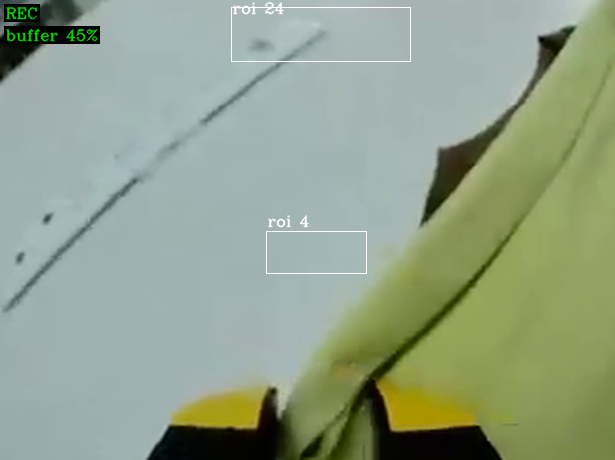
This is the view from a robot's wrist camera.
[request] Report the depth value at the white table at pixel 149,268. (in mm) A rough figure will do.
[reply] 189
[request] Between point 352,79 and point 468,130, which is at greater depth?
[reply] point 352,79
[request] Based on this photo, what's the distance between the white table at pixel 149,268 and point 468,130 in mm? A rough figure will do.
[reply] 169
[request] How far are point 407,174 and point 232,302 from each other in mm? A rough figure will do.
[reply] 95
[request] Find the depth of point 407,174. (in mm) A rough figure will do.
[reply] 177
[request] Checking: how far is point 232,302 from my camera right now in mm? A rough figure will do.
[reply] 165
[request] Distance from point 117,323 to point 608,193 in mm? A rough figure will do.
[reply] 228
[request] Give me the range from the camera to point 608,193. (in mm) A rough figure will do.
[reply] 136
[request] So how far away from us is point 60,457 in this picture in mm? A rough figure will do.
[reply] 139
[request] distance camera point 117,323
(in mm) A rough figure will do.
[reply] 174
